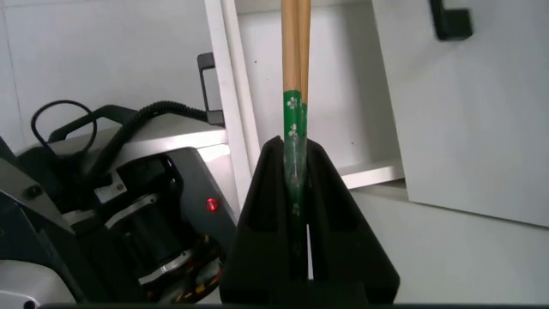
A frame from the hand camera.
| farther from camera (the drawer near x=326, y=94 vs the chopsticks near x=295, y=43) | The drawer |
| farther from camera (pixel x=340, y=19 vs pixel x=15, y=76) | Pixel x=15, y=76 |
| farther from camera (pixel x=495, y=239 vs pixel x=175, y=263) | Pixel x=175, y=263 |
